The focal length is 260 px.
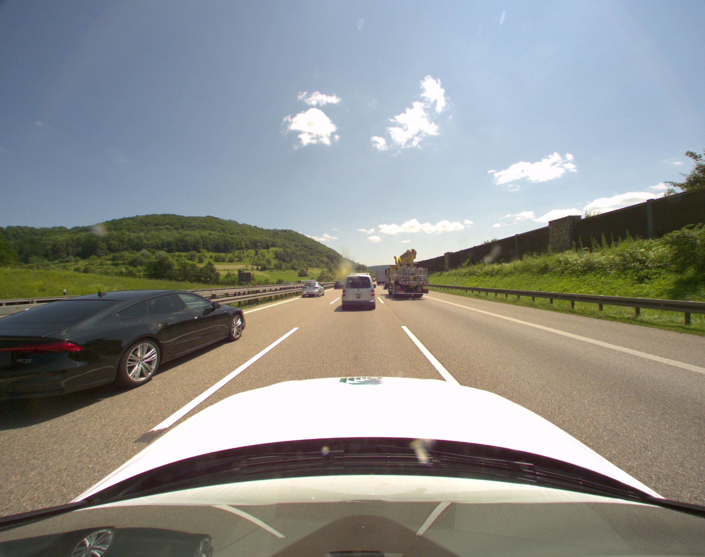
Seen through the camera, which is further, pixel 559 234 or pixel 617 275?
pixel 559 234

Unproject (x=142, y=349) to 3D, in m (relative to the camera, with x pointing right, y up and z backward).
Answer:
(-3.15, -1.05, -3.87)

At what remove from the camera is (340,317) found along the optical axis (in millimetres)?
10698

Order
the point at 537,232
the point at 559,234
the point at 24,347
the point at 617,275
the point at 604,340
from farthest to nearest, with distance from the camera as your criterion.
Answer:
the point at 537,232 > the point at 559,234 > the point at 617,275 > the point at 604,340 > the point at 24,347

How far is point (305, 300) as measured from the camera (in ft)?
65.9

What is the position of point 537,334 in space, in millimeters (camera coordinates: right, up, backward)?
(4680, -1474, -6852)

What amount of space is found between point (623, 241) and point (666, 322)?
30.3 ft

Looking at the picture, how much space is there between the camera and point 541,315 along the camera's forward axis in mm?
10101

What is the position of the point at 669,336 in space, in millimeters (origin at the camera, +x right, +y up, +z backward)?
(7510, -1411, -6349)

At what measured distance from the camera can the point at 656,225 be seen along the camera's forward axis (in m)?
14.7

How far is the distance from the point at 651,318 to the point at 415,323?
23.9 feet

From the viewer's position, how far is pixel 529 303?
13.6m

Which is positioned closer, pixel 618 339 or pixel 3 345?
pixel 3 345

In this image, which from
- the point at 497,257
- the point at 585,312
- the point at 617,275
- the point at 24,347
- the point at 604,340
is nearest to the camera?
the point at 24,347

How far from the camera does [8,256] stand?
149 ft

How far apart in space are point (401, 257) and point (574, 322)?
18391 millimetres

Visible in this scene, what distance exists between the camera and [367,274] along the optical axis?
45.6ft

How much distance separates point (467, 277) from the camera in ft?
110

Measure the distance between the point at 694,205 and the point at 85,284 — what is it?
1940 inches

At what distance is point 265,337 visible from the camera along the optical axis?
23.2 feet

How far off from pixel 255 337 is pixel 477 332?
20.0 feet

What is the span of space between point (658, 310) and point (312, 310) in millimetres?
12976

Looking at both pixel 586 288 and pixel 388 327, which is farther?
pixel 586 288
